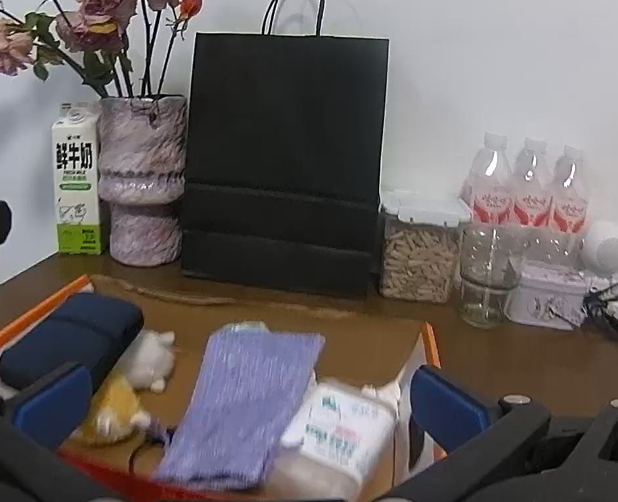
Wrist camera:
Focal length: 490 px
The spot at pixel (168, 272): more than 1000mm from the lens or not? no
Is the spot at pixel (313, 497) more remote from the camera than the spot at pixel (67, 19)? no
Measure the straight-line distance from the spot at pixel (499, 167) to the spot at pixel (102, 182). about 567mm
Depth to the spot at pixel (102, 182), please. about 657mm
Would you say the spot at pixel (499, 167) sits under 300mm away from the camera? no
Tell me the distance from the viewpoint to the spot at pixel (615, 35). about 591mm
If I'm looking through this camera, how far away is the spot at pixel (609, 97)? about 623mm
